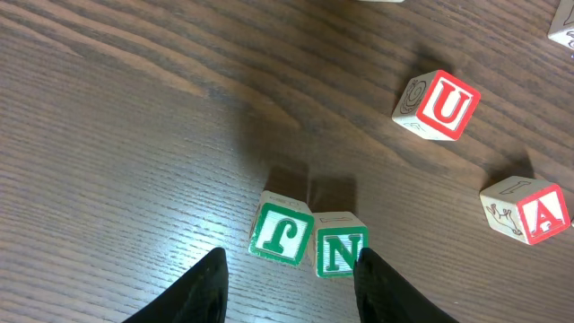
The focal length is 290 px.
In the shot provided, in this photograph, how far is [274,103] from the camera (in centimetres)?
18.0

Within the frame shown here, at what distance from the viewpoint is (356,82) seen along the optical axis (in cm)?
18.4

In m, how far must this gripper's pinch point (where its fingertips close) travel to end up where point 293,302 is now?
0.116

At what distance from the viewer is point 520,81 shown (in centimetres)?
19.6

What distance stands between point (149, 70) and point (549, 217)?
10.05 inches

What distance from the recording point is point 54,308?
17.8 cm

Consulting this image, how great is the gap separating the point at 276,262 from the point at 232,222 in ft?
0.130

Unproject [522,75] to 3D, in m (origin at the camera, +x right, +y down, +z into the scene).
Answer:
(0.159, -0.059, 0.196)

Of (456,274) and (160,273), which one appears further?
(456,274)

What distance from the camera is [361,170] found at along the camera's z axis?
19.0 cm

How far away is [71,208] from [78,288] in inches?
1.99

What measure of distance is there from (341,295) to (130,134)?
17.1cm

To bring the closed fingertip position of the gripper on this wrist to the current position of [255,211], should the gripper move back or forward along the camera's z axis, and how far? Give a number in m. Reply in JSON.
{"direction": "forward", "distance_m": 0.091}

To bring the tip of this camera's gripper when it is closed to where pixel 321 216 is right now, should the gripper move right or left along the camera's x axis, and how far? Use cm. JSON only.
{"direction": "right", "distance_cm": 2.1}

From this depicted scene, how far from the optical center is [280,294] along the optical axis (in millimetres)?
193

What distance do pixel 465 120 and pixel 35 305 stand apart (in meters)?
0.278

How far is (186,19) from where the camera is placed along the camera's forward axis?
0.558 ft

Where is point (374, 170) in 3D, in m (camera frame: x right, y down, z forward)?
(0.056, 0.005, 0.191)

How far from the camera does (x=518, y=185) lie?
0.187 meters

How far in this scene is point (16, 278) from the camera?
17.4 centimetres

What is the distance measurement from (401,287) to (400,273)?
0.150 meters

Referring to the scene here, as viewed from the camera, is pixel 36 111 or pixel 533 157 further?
pixel 533 157

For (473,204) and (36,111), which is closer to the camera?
(36,111)

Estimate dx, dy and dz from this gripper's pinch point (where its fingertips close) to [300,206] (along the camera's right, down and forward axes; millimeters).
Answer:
(7, -8, 71)

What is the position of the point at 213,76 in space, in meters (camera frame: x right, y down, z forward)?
(-0.045, -0.051, 0.175)
